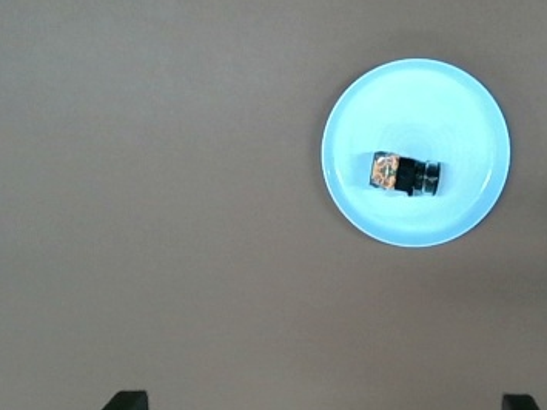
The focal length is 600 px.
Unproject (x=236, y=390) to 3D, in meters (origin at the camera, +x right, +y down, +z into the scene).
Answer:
(-0.038, 0.200, 0.657)

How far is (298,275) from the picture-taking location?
63.0cm

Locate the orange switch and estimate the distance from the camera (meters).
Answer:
(406, 173), 0.565 meters

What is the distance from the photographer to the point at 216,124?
621mm

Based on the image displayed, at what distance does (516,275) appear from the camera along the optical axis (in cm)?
59.5

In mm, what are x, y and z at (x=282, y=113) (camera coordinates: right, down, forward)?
(11, -93, 609)

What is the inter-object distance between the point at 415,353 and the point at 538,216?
7.64 inches

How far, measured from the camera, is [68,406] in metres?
0.688

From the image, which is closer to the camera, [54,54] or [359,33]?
[359,33]

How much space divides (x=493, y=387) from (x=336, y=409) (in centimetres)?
17.1

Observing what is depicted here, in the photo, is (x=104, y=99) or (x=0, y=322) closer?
(x=104, y=99)

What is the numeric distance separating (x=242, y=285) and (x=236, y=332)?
0.051 metres

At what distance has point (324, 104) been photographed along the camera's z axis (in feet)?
1.974

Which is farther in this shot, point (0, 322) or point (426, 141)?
point (0, 322)

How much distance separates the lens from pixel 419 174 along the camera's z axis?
0.567 m

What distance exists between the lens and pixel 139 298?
2.161ft

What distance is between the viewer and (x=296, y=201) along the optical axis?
61.9 centimetres

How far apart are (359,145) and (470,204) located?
0.127 m

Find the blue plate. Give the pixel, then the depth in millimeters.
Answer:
(464, 119), 575 millimeters
